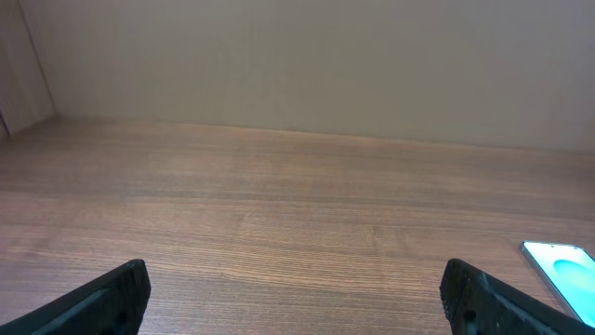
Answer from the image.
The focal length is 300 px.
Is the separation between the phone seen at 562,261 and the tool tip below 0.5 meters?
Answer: yes
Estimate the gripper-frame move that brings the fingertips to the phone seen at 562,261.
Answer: right by 0.298 meters / down by 0.169 meters / forward by 0.184 meters
